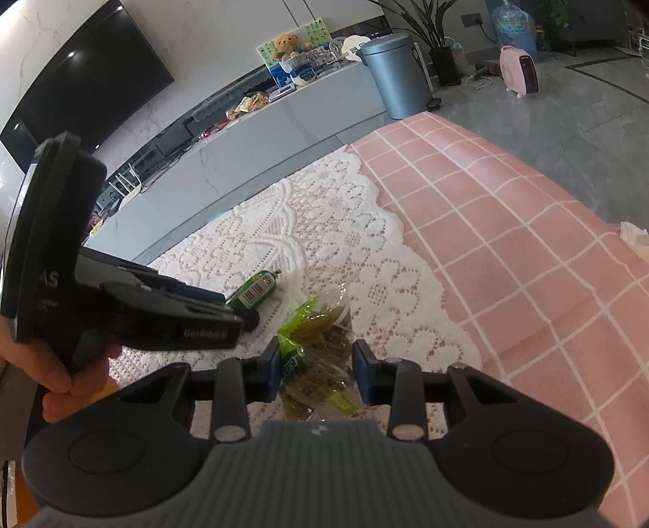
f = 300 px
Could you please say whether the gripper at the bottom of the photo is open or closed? Its jaws are apart, with a plastic package visible between them.
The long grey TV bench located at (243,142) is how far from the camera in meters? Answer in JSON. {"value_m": 1.39}
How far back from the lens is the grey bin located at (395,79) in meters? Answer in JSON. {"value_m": 1.12}
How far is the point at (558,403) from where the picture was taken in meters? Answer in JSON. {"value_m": 0.11}
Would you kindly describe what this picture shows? A living room is seen from above a table with a white lace cloth and a pink checked cloth, with black grippers in the foreground, a clear and green plastic package, a small green cylindrical item, and a TV, a long low unit and a bin in the background.
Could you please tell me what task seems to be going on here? Items on a cloth-covered table appear to be being picked up or handled with hand-held grippers.
